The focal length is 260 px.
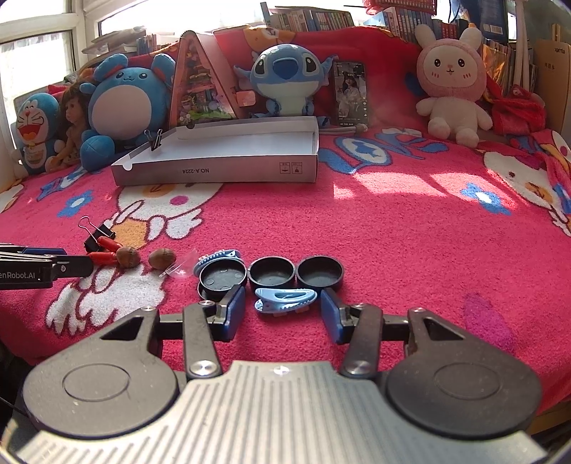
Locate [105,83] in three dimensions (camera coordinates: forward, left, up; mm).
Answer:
(438, 399, 325)

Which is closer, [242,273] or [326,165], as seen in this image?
[242,273]

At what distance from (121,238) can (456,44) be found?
676 millimetres

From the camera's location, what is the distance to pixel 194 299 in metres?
0.176

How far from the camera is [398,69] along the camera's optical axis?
0.503m

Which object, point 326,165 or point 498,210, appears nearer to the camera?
point 498,210

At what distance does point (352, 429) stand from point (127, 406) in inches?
1.73

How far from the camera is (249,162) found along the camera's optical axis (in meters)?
0.307

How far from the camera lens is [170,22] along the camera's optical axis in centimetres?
65.5

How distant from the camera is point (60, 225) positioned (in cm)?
27.3

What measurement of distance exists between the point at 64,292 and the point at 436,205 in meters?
0.386

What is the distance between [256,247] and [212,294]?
0.067 metres

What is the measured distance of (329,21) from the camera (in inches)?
20.37

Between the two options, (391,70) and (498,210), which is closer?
(498,210)

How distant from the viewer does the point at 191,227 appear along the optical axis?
25.2 cm

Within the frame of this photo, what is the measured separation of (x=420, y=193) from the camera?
27.8 cm

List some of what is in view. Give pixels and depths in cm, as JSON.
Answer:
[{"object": "light blue hair clip", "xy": [286, 299], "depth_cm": 16.0}]

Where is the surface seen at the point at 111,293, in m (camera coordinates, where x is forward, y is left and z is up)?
(0.178, 0.137, -0.053)
